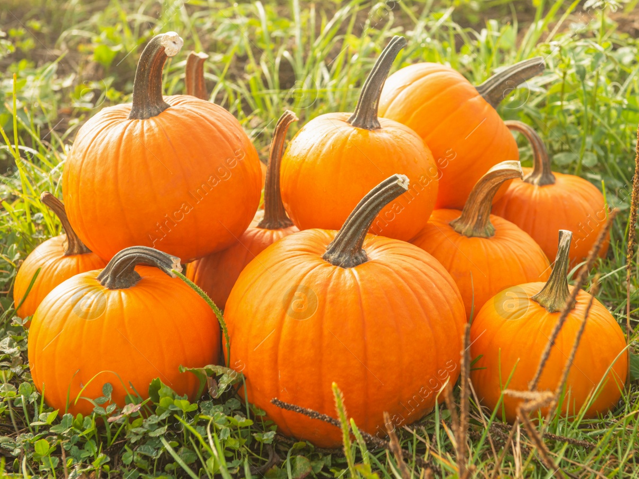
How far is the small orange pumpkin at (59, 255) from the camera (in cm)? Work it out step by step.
Endpoints: (17, 314), (98, 255)
Physical span ≈ 9.0 cm
Span in pixels = √((98 - 17)² + (314 - 255)²) = 100 px
Focal length ≈ 1590 px
Distance = focal length · physical span / span in pixels = 1590 · 9.0 / 100 = 143.1 cm
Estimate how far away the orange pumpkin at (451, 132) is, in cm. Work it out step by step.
Endpoints: (392, 74), (537, 74)
Physical span ≈ 13.7 cm
Span in pixels = 537 - 392 = 145 px
Distance = focal length · physical span / span in pixels = 1590 · 13.7 / 145 = 150.2 cm
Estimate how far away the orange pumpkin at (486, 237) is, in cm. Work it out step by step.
Endpoints: (410, 242), (519, 162)
Physical span ≈ 12.1 cm
Span in pixels = √((519 - 410)² + (242 - 162)²) = 135 px
Distance = focal length · physical span / span in pixels = 1590 · 12.1 / 135 = 142.5 cm
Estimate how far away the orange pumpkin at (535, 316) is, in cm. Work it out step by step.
Endpoints: (563, 229), (563, 413)
Physical span ≈ 15.6 cm
Span in pixels = 413 - 229 = 184 px
Distance = focal length · physical span / span in pixels = 1590 · 15.6 / 184 = 134.8 cm
